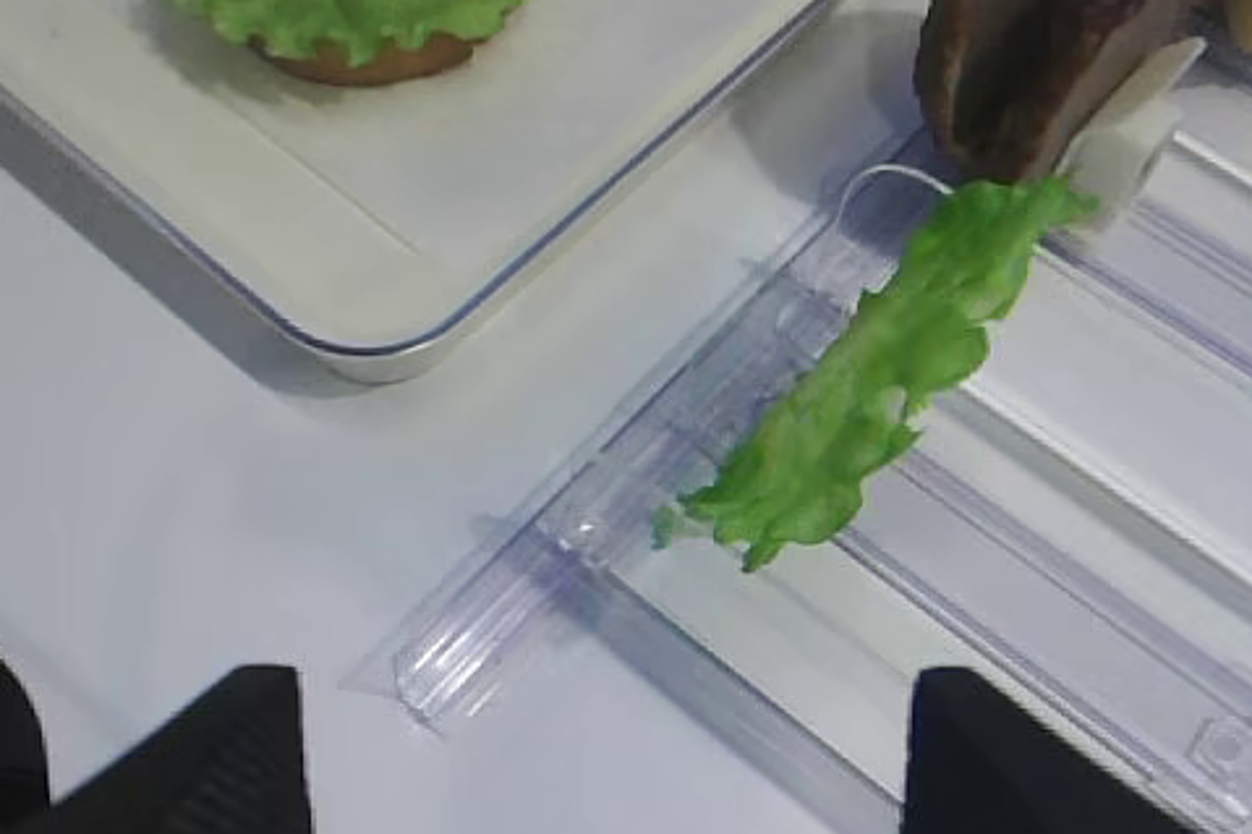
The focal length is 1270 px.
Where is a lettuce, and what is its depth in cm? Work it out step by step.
Pixel: (793, 487)
Edge pixels: (739, 542), (1058, 178)
Span in pixels = √((1058 − 739)² + (542 − 178)²) = 484 px
Actual span ≈ 9.3 cm
Distance = focal length × actual span ÷ span in pixels = 1270 × 9.3 ÷ 484 = 24.4 cm
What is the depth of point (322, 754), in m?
0.29
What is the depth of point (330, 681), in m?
0.29
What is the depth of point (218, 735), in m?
0.10
